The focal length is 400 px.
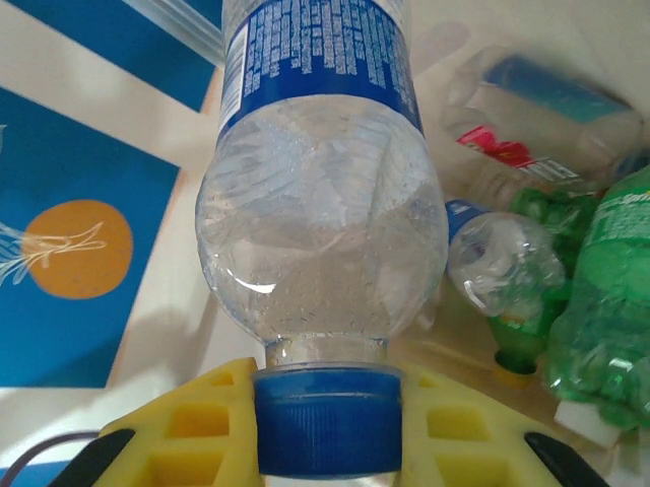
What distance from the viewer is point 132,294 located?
0.701 meters

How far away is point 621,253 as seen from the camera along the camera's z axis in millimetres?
175

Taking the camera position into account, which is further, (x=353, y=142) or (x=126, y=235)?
(x=126, y=235)

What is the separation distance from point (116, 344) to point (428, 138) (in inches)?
25.11

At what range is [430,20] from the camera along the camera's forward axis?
0.238m

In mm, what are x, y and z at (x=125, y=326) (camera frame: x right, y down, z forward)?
(-349, 146, 700)

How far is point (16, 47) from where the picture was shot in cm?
53.9

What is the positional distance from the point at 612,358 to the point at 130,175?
2.281 feet

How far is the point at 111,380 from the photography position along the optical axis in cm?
69.4

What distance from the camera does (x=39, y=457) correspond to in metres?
0.627

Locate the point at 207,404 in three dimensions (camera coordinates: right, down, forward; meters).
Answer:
(-0.021, 0.029, 0.072)

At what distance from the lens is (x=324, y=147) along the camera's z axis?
3.56 inches

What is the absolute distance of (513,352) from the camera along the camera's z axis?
1.026 ft

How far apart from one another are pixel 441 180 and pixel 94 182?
0.548 metres

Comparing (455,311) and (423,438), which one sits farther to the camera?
(455,311)

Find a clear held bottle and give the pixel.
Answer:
(320, 204)

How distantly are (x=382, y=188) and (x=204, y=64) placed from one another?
75.9 centimetres

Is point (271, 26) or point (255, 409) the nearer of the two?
point (255, 409)
